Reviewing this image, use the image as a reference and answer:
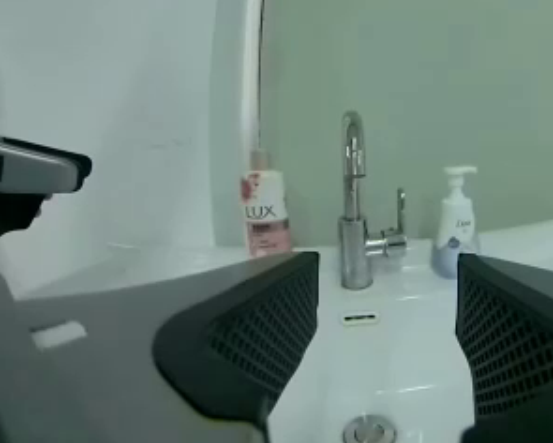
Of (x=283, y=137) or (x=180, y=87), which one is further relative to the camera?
(x=283, y=137)

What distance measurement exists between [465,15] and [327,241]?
2.030 ft

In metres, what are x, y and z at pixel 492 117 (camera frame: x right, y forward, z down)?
(0.457, 0.461, -0.203)

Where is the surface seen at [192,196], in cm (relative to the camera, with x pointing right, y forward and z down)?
(-15.7, 56.4, -4.2)

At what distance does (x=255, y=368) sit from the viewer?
0.277ft

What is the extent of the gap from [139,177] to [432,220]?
0.616m

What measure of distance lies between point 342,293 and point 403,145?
332mm

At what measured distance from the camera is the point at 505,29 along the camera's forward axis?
0.392 metres

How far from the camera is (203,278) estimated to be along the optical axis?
8.8 centimetres

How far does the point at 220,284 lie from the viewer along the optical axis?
84mm

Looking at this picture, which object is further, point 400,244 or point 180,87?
point 180,87

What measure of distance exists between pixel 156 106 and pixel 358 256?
18.68 inches

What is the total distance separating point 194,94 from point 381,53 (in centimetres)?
40.1

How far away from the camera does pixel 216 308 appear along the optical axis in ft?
0.238

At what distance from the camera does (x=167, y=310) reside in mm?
71

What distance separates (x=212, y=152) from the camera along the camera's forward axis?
1.777ft

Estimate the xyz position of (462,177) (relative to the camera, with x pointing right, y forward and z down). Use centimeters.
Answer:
(25.6, 34.0, -4.9)

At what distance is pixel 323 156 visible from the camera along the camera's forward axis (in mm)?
606

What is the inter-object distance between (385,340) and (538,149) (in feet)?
1.739

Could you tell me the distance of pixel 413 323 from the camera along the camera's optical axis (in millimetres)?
372
